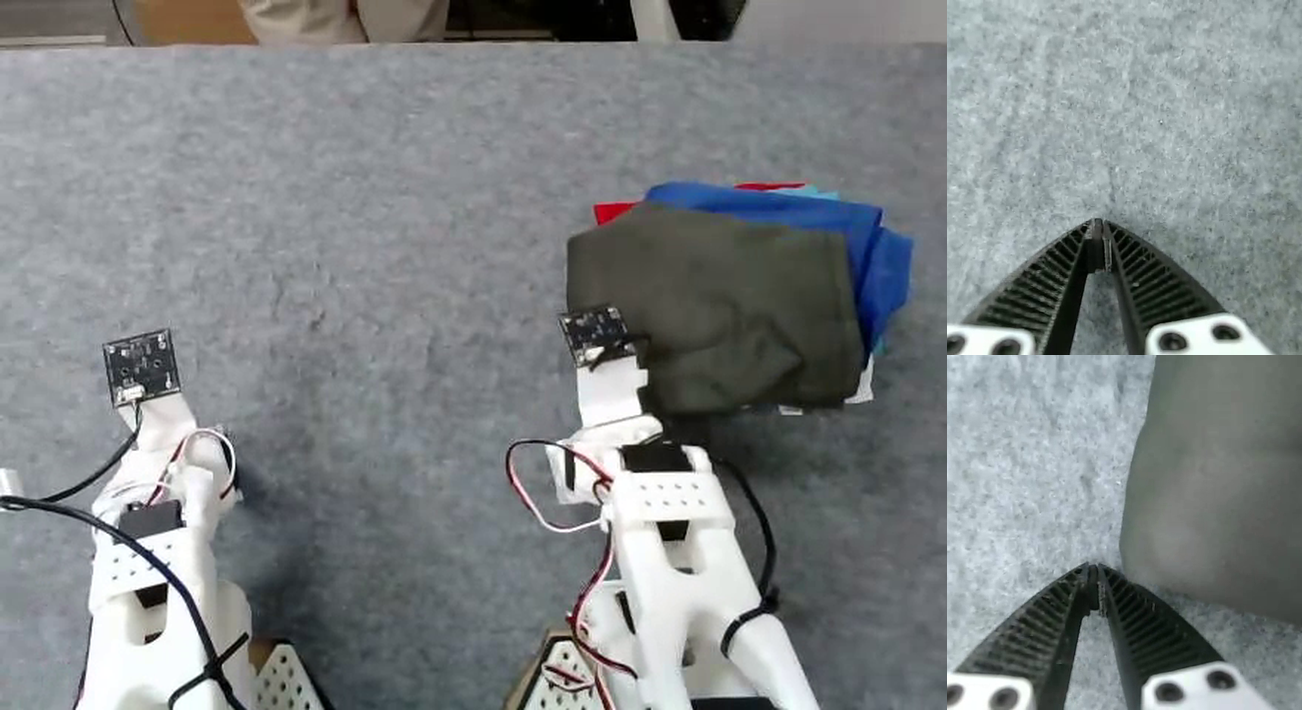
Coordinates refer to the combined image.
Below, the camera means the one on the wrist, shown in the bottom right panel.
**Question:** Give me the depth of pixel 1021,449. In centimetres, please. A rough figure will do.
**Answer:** 11 cm

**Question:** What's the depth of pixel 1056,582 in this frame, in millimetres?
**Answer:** 110 mm

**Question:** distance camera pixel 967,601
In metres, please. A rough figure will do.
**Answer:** 0.12 m

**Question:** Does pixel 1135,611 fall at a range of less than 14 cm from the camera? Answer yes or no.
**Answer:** yes

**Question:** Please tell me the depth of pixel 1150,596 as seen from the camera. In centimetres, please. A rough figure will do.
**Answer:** 11 cm

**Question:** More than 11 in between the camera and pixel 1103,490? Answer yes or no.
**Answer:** no

